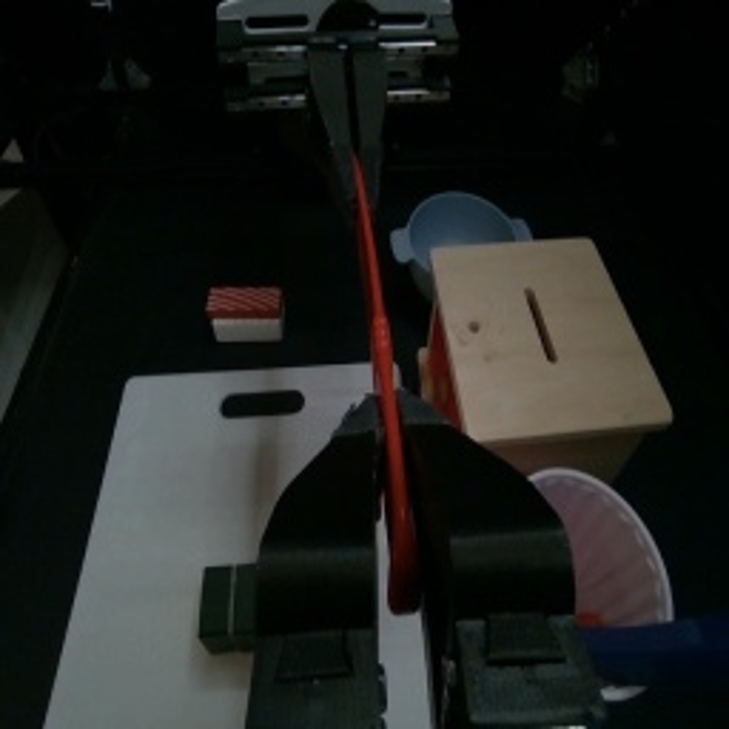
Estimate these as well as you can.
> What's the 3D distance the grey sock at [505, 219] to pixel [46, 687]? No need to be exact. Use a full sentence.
I don't see any grey sock in this image.
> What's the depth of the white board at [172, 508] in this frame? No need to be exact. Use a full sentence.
The range from the camera to the white board at [172, 508] is 37 centimeters.
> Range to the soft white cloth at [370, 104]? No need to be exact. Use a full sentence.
No soft white cloth in view, so I can't say.
